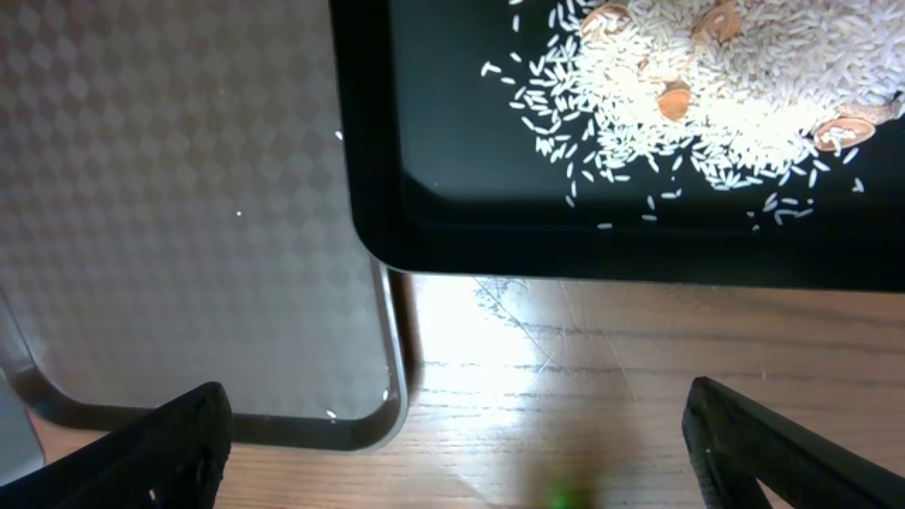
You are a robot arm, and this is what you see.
Figure out the distance from the fingertips to the black tray at pixel (x=467, y=212). 14.0 centimeters
